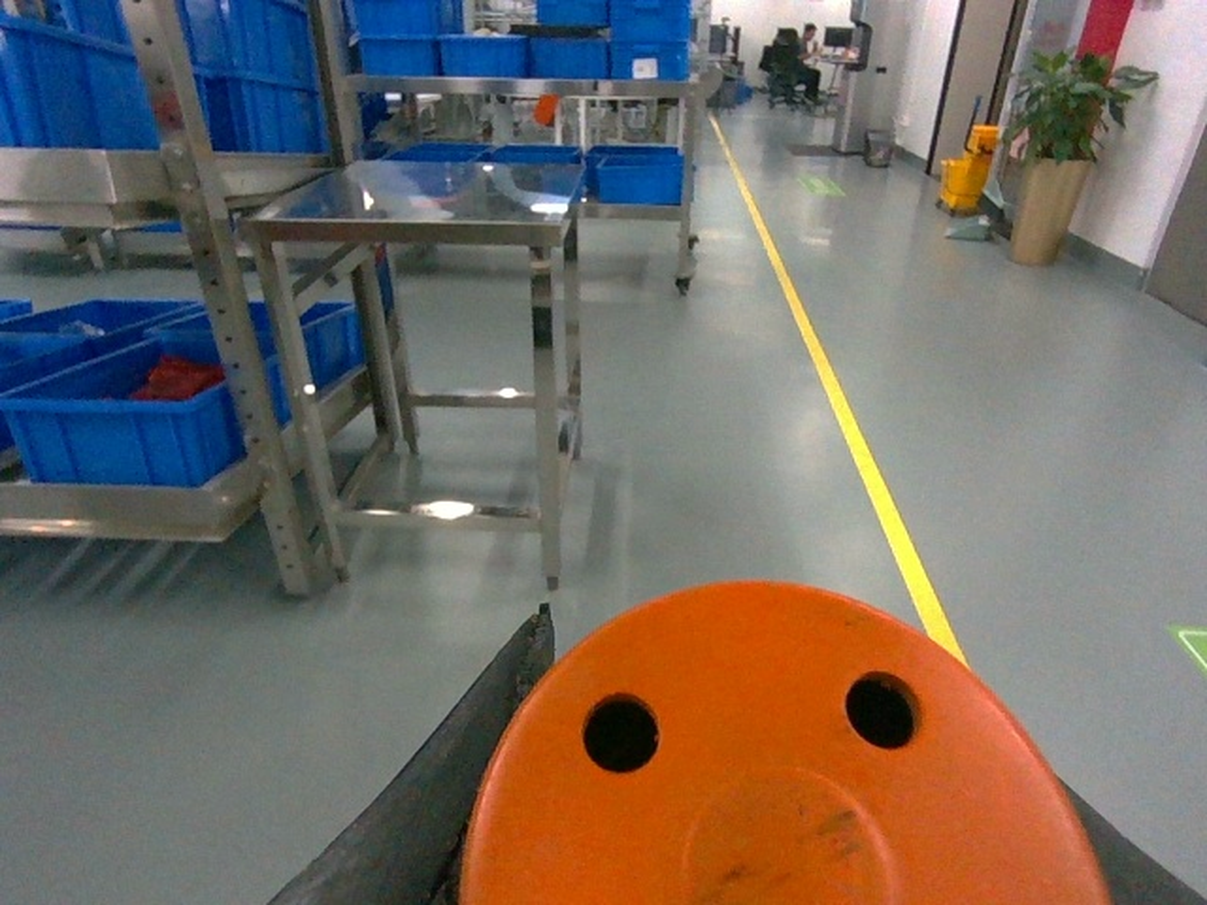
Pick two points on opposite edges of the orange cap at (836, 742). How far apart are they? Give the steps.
True span ≈ 5.3 cm
Opposite edges: (500, 742), (1032, 742)
Apparent span = 1032 − 500 = 532 px
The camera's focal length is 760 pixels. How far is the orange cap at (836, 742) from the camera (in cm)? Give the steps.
Distance from the camera = focal length × true span ÷ apparent span = 760 × 5.3 ÷ 532 = 7.6 cm
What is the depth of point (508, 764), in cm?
7.3
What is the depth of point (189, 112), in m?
1.129
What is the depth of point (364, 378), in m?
2.055
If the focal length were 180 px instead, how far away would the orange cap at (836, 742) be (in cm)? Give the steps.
Distance from the camera = focal length × true span ÷ apparent span = 180 × 5.3 ÷ 532 = 1.8 cm
